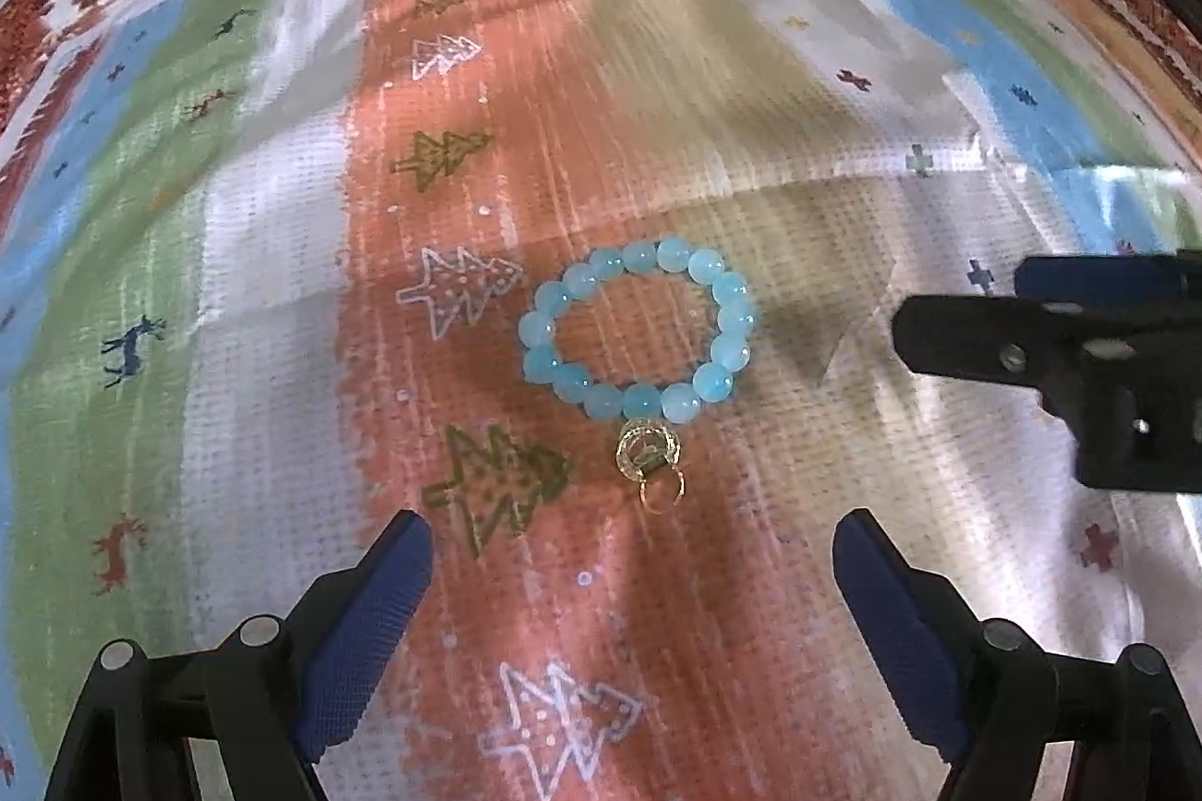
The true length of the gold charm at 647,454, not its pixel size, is 2.7 cm.
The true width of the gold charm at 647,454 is 1.6 cm.
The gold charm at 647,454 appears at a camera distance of 15.9 cm.
